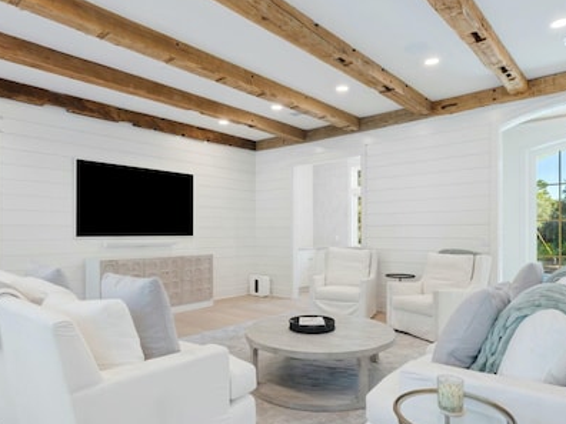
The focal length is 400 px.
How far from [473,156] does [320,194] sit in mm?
3799

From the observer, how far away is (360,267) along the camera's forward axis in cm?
525

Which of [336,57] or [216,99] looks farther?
[216,99]

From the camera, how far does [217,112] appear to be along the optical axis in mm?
5174

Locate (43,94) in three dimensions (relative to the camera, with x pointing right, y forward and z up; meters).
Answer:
(-2.66, 4.59, 1.29)

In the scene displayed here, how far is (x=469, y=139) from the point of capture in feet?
15.7

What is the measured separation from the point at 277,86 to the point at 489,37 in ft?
6.97

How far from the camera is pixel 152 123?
18.4 ft

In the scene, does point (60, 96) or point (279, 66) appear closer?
point (279, 66)

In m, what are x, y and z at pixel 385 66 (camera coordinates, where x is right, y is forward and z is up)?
(1.01, 3.99, 1.42)

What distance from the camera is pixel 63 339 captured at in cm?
133

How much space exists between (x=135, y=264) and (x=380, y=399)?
162 inches

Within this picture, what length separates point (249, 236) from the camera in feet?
23.1

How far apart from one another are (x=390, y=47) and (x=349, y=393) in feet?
9.44

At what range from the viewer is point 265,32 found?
3.32m

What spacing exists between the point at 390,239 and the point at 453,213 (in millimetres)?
898

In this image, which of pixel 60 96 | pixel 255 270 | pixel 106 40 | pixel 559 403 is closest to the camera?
pixel 559 403

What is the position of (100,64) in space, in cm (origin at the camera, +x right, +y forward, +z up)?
(-176, 398, 141)

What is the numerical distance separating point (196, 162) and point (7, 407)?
4.64 metres

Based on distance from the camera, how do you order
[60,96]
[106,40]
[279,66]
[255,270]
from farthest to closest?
[255,270]
[60,96]
[279,66]
[106,40]

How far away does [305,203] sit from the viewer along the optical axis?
7.74m

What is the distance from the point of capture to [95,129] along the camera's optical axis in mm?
5117

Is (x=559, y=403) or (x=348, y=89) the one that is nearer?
(x=559, y=403)
